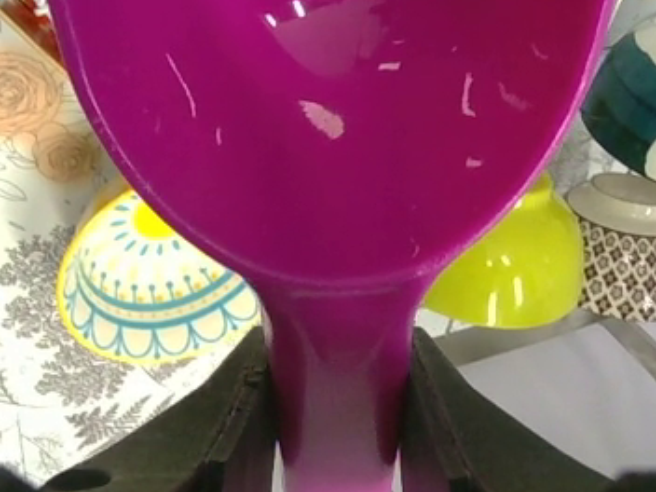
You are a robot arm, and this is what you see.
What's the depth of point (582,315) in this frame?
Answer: 65.3 cm
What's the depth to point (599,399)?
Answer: 61.8 cm
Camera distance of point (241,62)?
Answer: 8.4 cm
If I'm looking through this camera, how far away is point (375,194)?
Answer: 9.1 cm
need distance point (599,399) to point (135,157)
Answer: 60.7 cm
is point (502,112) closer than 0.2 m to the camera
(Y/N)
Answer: Y
